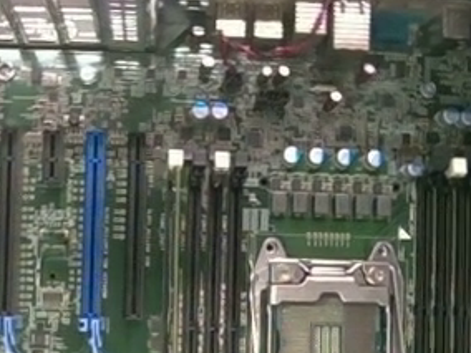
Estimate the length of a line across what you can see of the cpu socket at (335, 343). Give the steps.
True size ≈ 7.7 cm
Edges: (249, 343), (403, 343)
Apparent size = 403 − 249 = 154 px
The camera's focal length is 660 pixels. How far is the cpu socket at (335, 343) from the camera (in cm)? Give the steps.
Depth = focal length × true size ÷ apparent size = 660 × 7.7 ÷ 154 = 33.0 cm
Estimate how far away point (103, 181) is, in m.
0.32
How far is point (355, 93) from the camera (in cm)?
32.9
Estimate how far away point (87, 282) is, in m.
0.32
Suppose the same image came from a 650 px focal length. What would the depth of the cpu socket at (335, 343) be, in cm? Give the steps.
Depth = focal length × true size ÷ apparent size = 650 × 7.7 ÷ 154 = 32.5 cm
